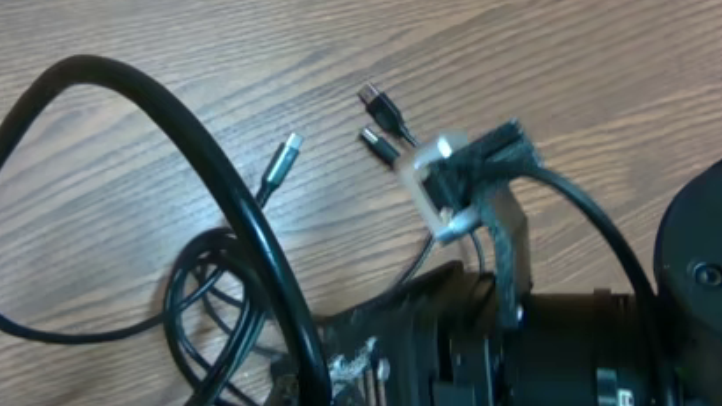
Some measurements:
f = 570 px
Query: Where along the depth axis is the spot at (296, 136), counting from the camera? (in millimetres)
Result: 414 mm
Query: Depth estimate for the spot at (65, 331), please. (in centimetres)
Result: 34.5 cm
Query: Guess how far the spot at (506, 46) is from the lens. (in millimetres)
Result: 488 mm
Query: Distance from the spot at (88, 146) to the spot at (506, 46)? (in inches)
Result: 13.3 in
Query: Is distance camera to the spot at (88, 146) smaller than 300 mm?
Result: no
